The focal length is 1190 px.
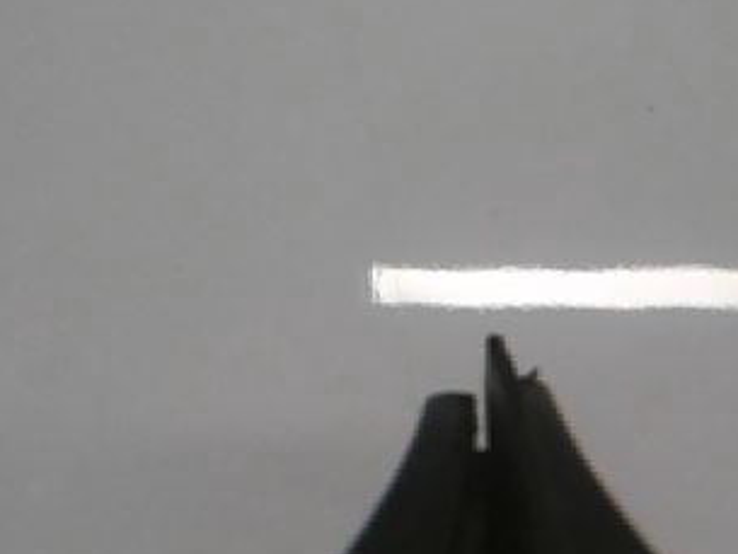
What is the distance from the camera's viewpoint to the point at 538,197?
33.9 cm

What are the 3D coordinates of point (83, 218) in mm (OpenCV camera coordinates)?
(-81, -17, 349)

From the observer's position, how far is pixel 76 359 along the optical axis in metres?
0.35

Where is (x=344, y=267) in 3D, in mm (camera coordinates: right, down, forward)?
(-7, -3, 342)

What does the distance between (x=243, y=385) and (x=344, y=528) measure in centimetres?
4.8

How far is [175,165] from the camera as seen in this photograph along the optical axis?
34.8cm

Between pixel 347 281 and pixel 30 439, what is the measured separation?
0.10 meters

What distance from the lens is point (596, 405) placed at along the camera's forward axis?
1.095 feet

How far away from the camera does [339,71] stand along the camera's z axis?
1.136 ft

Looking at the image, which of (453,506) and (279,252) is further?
(279,252)

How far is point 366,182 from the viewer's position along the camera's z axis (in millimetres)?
343

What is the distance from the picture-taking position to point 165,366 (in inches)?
13.56

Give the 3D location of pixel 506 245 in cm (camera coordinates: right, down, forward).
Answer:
(3.9, -0.9, 33.9)

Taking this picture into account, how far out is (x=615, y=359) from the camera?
33.4cm

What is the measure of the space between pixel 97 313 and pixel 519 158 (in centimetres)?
12.7

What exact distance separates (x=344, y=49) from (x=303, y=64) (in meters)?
0.01

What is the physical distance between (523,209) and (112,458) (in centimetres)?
13.3

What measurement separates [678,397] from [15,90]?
0.686ft

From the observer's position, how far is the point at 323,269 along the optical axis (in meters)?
0.34

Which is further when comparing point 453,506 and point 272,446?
point 272,446
